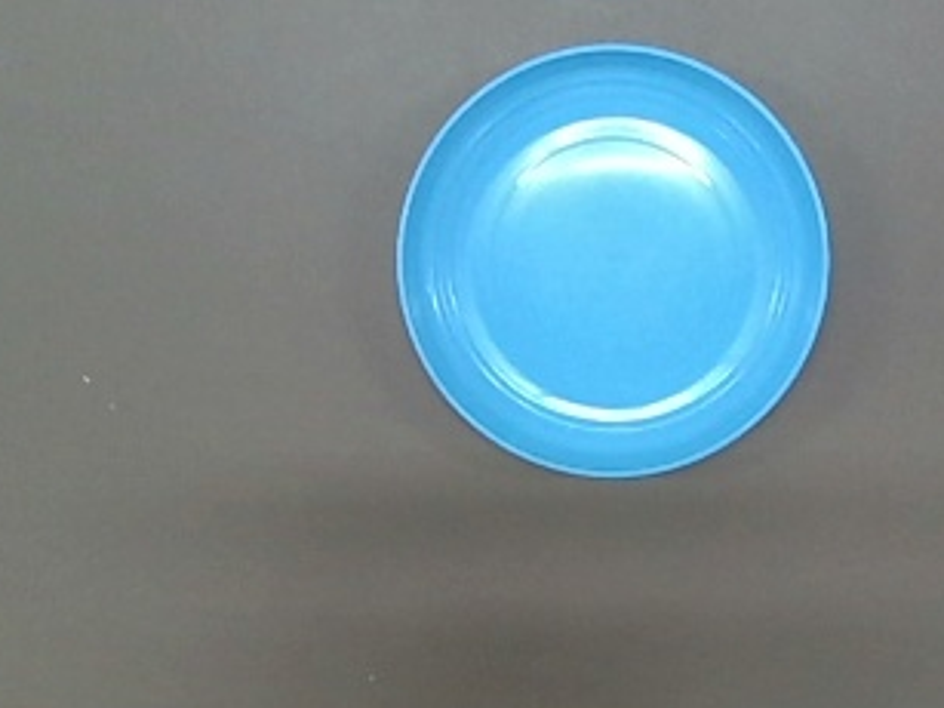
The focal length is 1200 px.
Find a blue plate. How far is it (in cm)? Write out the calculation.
Position in the image: (610, 250)
Edges: (462, 413), (764, 110)
Apparent span = sqrt((764 - 462)^2 + (413 - 110)^2) = 428 px
Physical span ≈ 19.7 cm
Distance from the camera = focal length * physical span / apparent span = 1200 * 19.7 / 428 = 55.2 cm
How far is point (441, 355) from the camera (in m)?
0.556
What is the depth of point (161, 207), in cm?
56.6
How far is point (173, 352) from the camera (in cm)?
57.4
